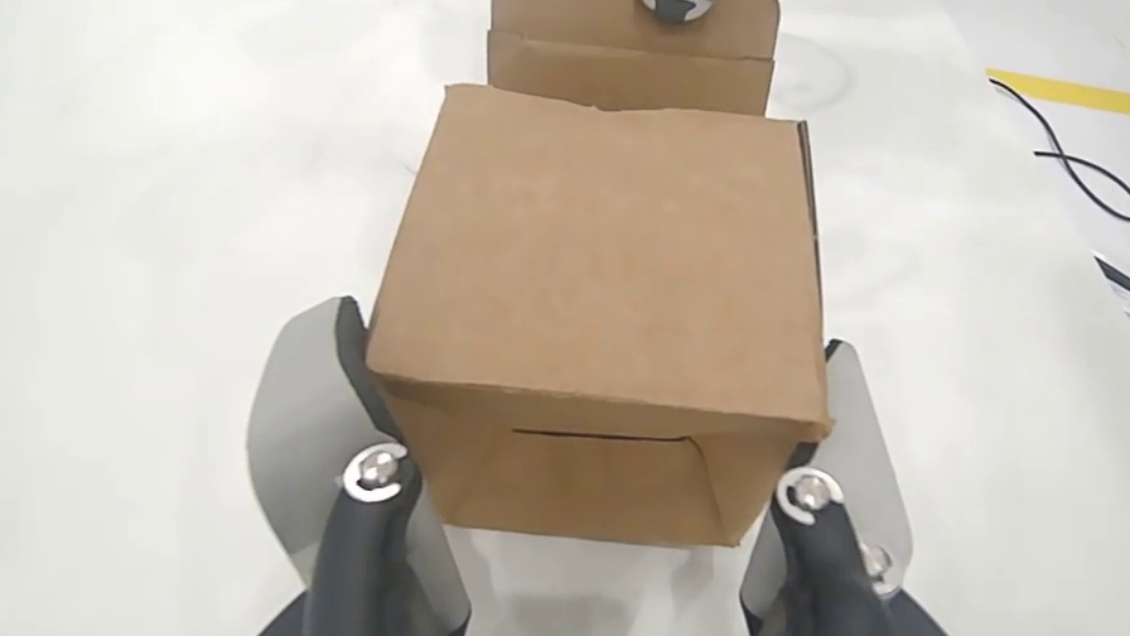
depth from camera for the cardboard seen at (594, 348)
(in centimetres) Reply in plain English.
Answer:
The cardboard seen at (594, 348) is at a depth of 10.4cm.
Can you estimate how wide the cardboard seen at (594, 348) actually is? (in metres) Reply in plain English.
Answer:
The cardboard seen at (594, 348) is roughly 0.080m across.
